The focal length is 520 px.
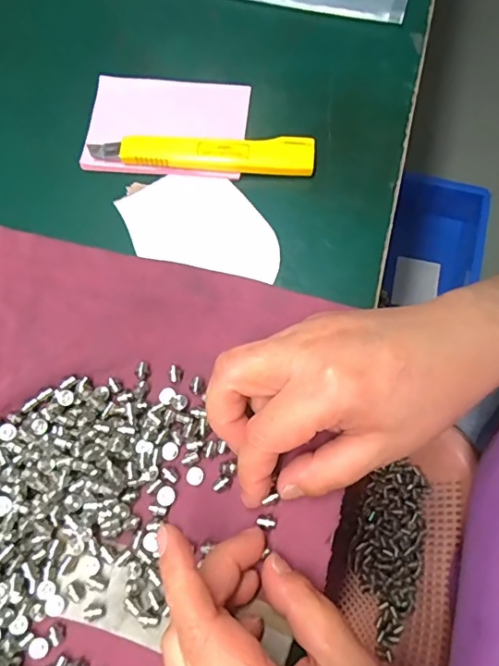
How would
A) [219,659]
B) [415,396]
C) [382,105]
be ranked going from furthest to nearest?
[382,105] > [415,396] > [219,659]

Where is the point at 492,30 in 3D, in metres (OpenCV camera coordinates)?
(0.665, -0.827, 1.413)

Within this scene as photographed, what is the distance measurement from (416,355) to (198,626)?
0.135 metres

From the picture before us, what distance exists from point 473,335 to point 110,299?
18.6 cm

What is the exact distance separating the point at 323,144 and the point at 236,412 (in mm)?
177

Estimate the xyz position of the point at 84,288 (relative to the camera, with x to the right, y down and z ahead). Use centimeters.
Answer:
(-9.2, -2.5, 28.7)

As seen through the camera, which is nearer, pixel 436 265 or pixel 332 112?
pixel 332 112

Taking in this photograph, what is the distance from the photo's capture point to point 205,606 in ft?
0.632

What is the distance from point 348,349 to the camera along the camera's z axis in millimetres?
215

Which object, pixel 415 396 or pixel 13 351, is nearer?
pixel 415 396

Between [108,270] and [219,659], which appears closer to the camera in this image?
[219,659]

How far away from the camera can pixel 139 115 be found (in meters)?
0.325

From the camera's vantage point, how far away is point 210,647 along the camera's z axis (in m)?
0.184

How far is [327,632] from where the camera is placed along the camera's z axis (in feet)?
0.696

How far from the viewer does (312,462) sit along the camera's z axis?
0.776ft

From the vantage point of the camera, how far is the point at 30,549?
24.5 centimetres

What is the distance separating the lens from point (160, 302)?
0.921 ft

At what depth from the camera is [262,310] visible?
278 millimetres

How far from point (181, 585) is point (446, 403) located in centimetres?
13.0

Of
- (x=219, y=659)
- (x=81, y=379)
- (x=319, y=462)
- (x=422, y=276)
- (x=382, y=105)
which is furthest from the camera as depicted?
(x=422, y=276)

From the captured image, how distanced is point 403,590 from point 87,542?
0.286m

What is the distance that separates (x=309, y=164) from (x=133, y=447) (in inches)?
7.31

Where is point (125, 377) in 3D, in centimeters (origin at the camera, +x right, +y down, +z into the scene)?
(-6.6, 2.4, 27.2)
